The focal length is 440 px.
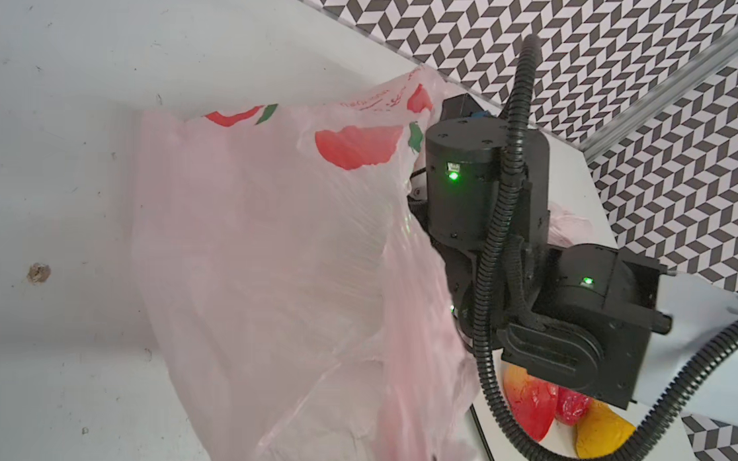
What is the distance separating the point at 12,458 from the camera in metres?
0.255

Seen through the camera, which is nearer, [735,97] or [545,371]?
[545,371]

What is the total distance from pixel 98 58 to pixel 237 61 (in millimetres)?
119

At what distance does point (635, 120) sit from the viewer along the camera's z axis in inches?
33.79

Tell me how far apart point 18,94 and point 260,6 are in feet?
0.846

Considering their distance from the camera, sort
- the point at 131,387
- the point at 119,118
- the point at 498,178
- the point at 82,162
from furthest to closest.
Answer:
1. the point at 119,118
2. the point at 82,162
3. the point at 131,387
4. the point at 498,178

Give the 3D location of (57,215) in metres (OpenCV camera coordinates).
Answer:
(-0.198, -0.009, 0.313)

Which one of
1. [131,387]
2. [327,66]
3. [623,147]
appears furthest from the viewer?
[623,147]

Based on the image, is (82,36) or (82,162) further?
(82,36)

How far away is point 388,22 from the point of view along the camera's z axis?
630mm

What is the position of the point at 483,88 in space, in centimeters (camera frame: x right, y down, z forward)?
(21.0, -23.4, 76.4)

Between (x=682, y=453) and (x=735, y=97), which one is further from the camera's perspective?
(x=735, y=97)

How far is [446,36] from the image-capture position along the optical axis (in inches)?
26.19

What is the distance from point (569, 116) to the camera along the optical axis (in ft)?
2.823

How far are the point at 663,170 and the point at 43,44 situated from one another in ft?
3.042

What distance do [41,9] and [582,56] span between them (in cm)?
74.5

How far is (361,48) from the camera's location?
0.584 m

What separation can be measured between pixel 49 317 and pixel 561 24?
73.2cm

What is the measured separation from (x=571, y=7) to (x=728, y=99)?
0.363m

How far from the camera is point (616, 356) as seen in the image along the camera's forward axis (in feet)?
0.711

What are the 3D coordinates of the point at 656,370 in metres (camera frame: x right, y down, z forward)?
(0.146, 0.066, 0.211)

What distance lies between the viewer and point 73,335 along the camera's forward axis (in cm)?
29.1

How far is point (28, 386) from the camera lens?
0.271m
